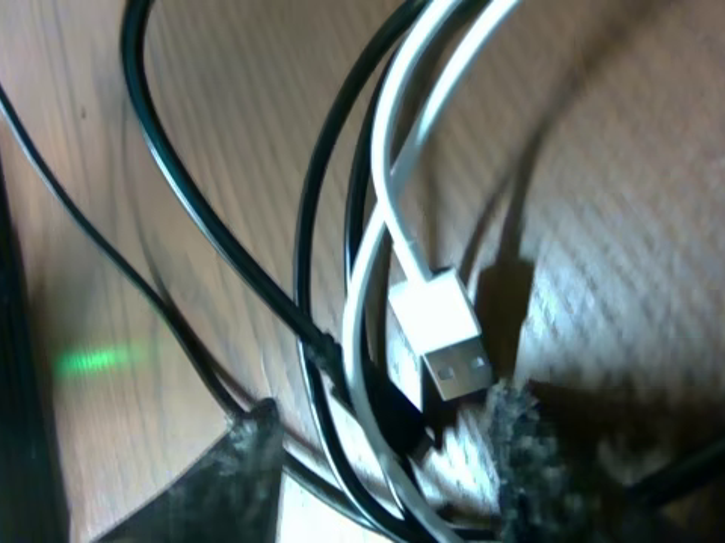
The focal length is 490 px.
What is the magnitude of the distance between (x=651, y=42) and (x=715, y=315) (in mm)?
46

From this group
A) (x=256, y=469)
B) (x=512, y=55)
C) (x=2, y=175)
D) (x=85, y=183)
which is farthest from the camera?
(x=2, y=175)

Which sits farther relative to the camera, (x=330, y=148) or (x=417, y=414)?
(x=330, y=148)

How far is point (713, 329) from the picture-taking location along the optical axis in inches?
2.90

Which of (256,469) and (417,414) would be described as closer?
(256,469)

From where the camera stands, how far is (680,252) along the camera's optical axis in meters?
0.077

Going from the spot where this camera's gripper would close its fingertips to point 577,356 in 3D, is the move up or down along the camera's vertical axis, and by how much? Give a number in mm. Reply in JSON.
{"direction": "up", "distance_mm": 19}

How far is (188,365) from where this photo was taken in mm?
181

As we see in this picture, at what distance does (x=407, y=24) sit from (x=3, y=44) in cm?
37.2

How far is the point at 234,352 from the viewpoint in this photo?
16.1 centimetres

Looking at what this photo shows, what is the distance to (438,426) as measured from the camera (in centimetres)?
10.8

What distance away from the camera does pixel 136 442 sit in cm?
21.0

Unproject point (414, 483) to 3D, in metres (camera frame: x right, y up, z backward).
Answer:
(0.012, -0.048, -0.110)

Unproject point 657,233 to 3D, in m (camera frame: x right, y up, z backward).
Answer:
(0.049, 0.006, -0.079)

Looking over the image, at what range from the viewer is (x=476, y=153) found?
101 mm

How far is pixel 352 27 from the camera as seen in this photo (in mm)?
124

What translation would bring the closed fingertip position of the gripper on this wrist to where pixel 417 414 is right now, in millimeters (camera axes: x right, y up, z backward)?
(10, 3, -12)

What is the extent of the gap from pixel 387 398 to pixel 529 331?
0.108ft

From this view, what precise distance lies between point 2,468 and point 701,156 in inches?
13.16

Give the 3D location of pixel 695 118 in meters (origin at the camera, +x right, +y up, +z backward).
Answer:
(0.053, 0.024, -0.075)

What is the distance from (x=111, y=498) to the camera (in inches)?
8.97

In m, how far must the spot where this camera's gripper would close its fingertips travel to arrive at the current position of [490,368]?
0.028

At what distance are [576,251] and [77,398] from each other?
0.259 metres

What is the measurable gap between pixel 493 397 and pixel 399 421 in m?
0.021

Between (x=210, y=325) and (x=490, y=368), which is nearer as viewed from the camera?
(x=490, y=368)

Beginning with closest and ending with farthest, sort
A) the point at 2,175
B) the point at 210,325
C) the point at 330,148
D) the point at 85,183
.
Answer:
the point at 330,148, the point at 210,325, the point at 85,183, the point at 2,175

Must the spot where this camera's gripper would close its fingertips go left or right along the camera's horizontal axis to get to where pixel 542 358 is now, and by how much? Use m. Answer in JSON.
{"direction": "right", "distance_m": 0.032}
